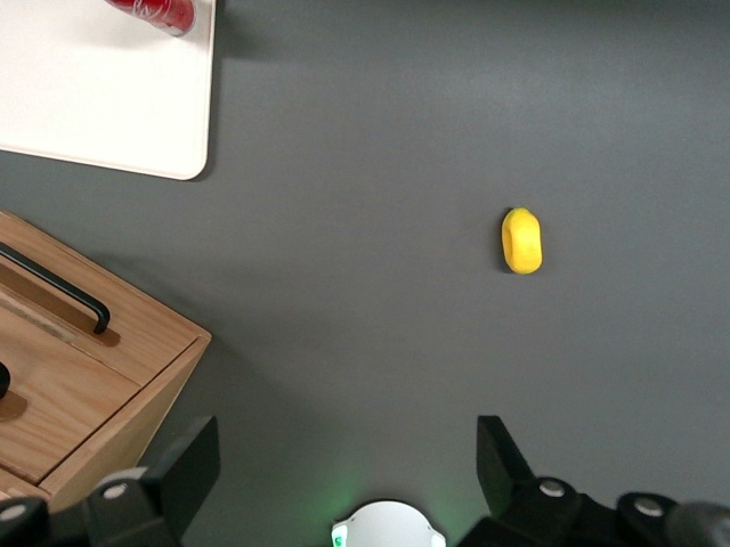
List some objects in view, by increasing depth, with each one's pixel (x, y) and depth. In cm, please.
- wooden drawer cabinet: [81, 406]; 41.4 cm
- yellow object: [520, 228]; 53.5 cm
- white tray: [82, 81]; 54.8 cm

